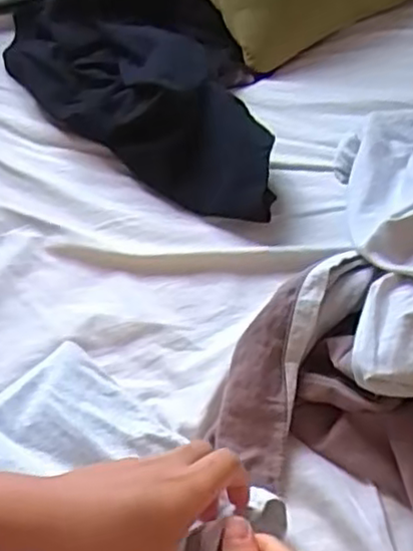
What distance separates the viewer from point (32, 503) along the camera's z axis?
299 millimetres

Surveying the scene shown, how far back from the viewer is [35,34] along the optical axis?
79.5 centimetres

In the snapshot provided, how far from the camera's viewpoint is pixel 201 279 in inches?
21.77

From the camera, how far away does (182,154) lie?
608mm

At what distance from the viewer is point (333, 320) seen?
18.20 inches

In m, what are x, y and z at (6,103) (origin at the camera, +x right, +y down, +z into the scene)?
(-0.210, -0.180, 0.730)

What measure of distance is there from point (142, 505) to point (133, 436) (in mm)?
115

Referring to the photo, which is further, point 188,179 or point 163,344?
point 188,179

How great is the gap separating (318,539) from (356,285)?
0.163 meters

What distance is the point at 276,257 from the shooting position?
0.558 meters

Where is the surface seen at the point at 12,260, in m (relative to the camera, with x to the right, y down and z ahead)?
(-0.159, -0.012, 0.569)

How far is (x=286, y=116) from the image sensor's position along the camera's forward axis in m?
0.706

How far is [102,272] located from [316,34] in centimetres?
41.5

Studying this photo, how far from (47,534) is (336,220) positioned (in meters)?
0.387

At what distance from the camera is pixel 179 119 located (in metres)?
0.606

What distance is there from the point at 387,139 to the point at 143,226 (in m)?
0.228

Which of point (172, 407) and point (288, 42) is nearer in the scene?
point (172, 407)

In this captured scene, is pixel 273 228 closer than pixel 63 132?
Yes

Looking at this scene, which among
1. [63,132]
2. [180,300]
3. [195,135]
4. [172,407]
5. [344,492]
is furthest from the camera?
[63,132]

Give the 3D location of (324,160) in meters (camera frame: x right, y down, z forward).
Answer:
(0.112, -0.109, 0.655)

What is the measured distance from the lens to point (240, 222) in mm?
588

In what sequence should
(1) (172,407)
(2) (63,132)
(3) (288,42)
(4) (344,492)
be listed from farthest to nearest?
(3) (288,42), (2) (63,132), (1) (172,407), (4) (344,492)

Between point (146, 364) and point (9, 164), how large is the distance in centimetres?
28.2
